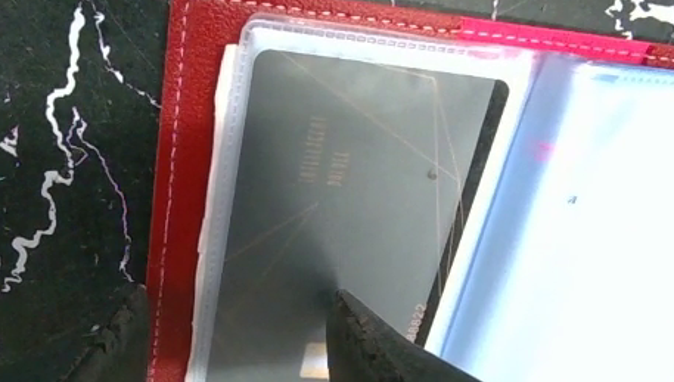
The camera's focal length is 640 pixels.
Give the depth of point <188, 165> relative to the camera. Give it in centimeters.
13.4

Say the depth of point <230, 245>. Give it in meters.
0.141

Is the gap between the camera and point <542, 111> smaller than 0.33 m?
yes

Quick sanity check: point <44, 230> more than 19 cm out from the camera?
no

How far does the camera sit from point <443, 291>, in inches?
6.1

